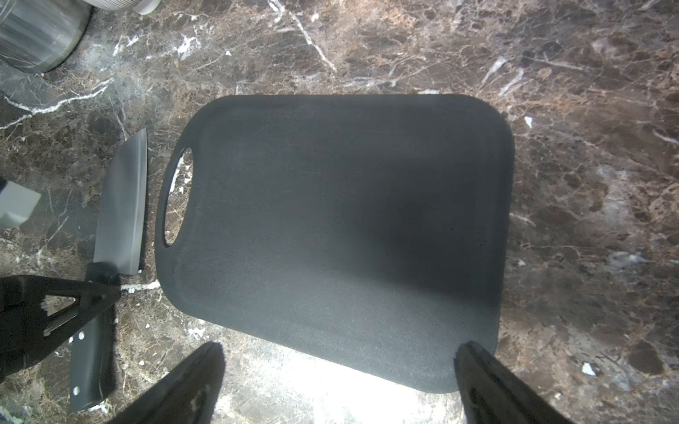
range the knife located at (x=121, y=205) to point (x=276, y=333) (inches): 8.7
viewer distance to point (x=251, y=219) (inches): 8.4
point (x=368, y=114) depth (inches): 7.9
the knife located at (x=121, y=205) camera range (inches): 10.3
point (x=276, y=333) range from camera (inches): 7.8
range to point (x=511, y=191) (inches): 6.7
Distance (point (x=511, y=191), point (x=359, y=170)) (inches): 4.4
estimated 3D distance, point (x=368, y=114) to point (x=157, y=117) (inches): 9.7
